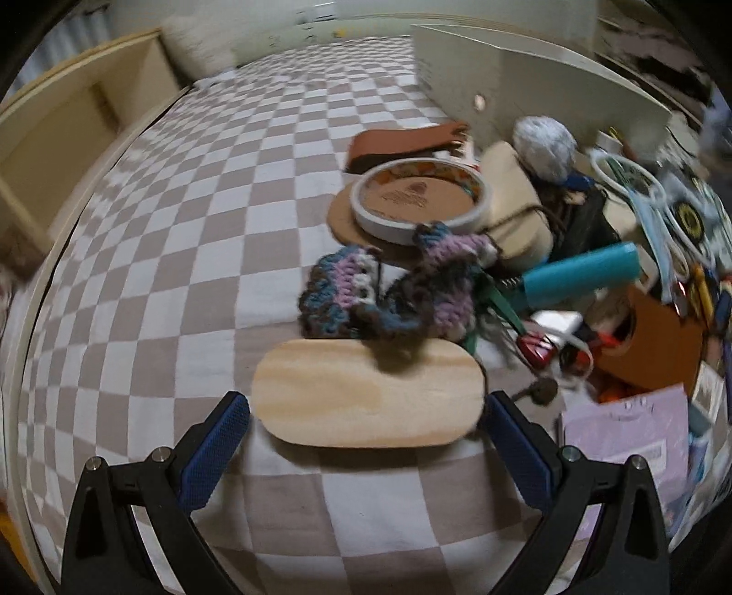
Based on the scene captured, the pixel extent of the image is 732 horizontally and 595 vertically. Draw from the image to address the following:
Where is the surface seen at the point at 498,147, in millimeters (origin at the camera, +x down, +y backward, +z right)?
(-130, -174, 107)

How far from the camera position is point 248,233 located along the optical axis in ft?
0.59

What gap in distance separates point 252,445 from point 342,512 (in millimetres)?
49

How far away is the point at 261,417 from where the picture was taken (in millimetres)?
93

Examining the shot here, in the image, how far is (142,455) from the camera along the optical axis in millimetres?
103

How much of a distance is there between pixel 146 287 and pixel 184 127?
41.1 cm

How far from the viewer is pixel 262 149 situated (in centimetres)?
25.6

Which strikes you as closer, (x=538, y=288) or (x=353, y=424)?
(x=353, y=424)

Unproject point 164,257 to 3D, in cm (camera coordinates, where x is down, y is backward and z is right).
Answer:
(-4.4, -17.7, -15.6)

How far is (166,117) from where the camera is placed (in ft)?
1.40

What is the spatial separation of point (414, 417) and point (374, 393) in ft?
0.05

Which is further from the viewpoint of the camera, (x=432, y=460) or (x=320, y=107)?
(x=320, y=107)

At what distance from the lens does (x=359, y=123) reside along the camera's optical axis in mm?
275

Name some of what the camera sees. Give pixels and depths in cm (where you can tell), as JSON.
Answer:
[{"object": "pale oval wooden board", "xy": [366, 393], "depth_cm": 9.4}, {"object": "round tape-ring lid", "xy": [419, 198]}, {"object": "white container", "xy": [525, 87]}]

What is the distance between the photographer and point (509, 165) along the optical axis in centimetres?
15.0

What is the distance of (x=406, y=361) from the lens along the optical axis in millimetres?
98

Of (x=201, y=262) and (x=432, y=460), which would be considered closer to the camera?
(x=432, y=460)

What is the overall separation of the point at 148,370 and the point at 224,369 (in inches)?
2.30
